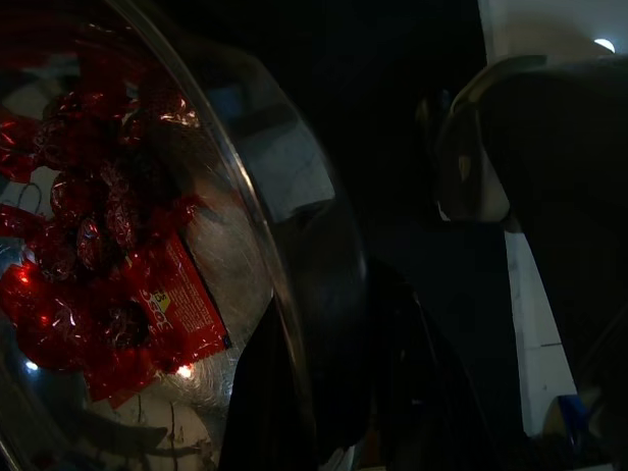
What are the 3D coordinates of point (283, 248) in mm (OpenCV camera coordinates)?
(-4, 2, 62)

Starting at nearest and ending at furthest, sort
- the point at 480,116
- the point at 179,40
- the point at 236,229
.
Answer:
the point at 179,40
the point at 236,229
the point at 480,116

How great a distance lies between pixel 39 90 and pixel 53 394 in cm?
12.9

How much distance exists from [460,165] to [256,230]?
23.3 cm

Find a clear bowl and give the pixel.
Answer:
(205, 195)

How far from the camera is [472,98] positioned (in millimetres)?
238

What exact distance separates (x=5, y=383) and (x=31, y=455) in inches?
1.29

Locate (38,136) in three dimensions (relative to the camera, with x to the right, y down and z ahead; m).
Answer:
(-0.101, -0.036, 0.151)

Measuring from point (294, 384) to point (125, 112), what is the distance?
116 mm

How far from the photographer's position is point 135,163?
0.471 ft

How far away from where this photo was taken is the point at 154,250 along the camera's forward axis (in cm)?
14.9

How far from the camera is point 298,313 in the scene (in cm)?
6.4

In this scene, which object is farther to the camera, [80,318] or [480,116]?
[480,116]

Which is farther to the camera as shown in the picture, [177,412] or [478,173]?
[478,173]

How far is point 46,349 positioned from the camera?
0.18 m

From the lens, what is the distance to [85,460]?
18.1 cm

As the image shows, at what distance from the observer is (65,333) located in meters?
0.17

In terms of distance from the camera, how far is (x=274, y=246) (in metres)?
0.06
